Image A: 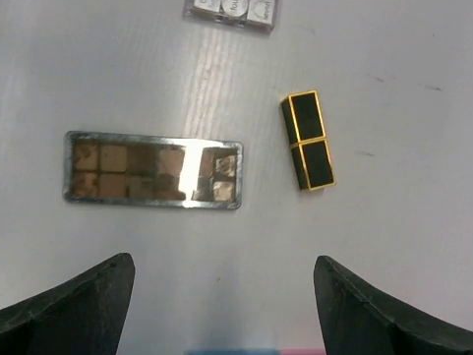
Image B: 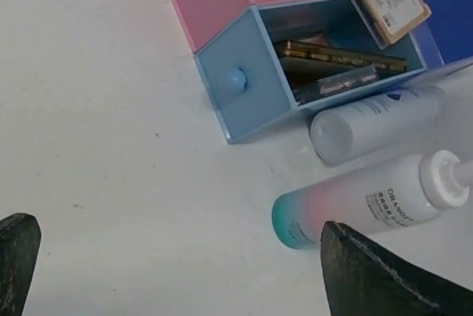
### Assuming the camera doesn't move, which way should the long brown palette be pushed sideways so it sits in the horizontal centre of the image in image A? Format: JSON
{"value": "right"}

